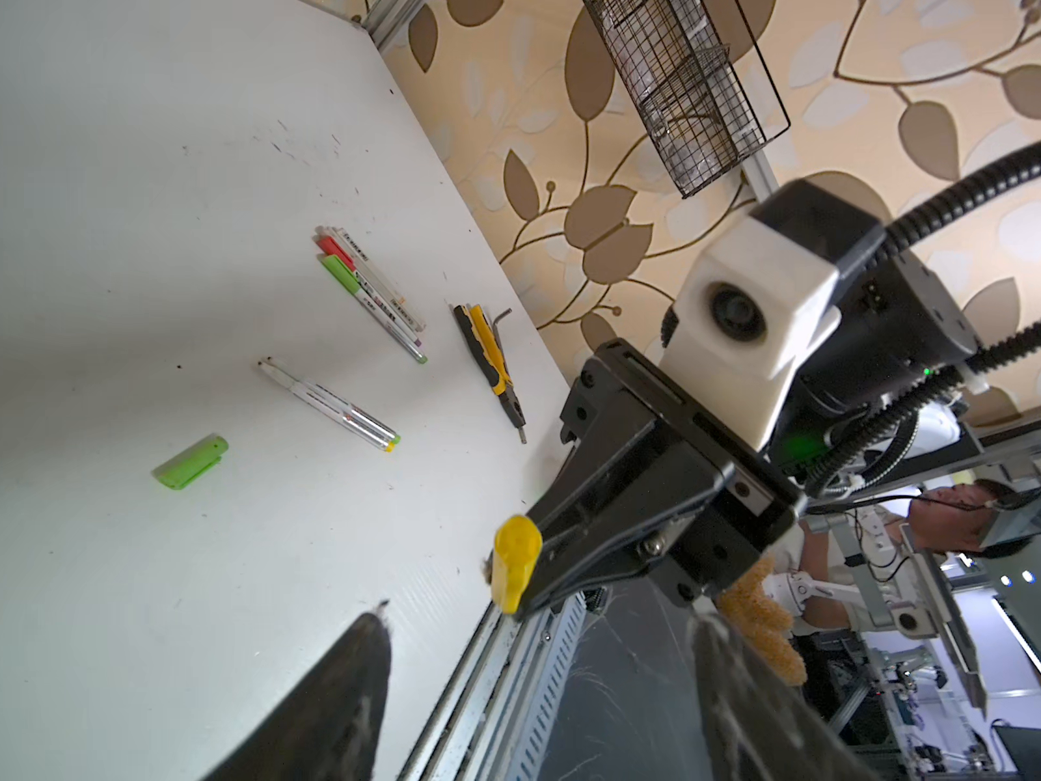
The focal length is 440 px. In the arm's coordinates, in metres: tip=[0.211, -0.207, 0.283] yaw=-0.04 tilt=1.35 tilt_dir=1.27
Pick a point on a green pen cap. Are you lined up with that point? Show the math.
Green pen cap: pixel (190, 463)
Where the gripper would land if lowered vertically: (122, 758)
Gap right in the image ≈ -0.044 m, ignoring height (the point only appears right of the landing spot because of the viewpoint)
Gap up in the image ≈ 0.137 m
Image right, in the arm's axes = (cos(yaw), sin(yaw)) = (cos(-0.04), sin(-0.04)) = (0.999, -0.040)
Image up, in the arm's axes = (-sin(yaw), cos(yaw)) = (0.040, 0.999)
Move = gap right × image right + gap up × image up = -0.044 × (0.999, -0.040) + 0.137 × (0.040, 0.999) = (-0.038, 0.139) m
New position = tip + move = (0.211, -0.207) + (-0.038, 0.139) = (0.173, -0.068) m
Distance to move = √((-0.038)² + 0.139²) = 0.144 m
Lined up (within 0.02 m)? 0.144 ≥ 0.02, so no
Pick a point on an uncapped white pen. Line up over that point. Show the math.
Uncapped white pen: pixel (332, 405)
Where the gripper would land if lowered vertically: (122, 758)
Gap right in the image ≈ 0.021 m
Gap up in the image ≈ 0.224 m
Image right, in the arm's axes = (cos(yaw), sin(yaw)) = (cos(-0.04), sin(-0.04)) = (0.999, -0.040)
Image up, in the arm's axes = (-sin(yaw), cos(yaw)) = (0.040, 0.999)
Move = gap right × image right + gap up × image up = 0.021 × (0.999, -0.040) + 0.224 × (0.040, 0.999) = (0.030, 0.223) m
New position = tip + move = (0.211, -0.207) + (0.030, 0.223) = (0.241, 0.016) m
Distance to move = √(0.030² + 0.223²) = 0.225 m
Lined up before the move (within 0.02 m)? 0.225 ≥ 0.02, so no
